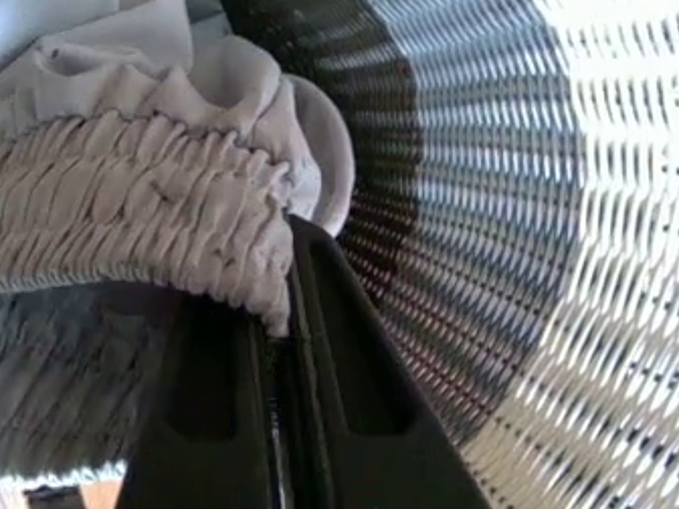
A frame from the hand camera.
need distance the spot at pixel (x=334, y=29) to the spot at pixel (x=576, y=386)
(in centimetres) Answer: 33.9
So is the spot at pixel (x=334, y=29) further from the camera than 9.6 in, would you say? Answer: Yes
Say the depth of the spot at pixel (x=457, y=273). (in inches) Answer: 21.6
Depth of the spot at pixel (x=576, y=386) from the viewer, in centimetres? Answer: 45.4
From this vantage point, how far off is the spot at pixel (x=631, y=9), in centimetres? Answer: 37.6
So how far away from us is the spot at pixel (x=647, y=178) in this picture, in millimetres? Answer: 421
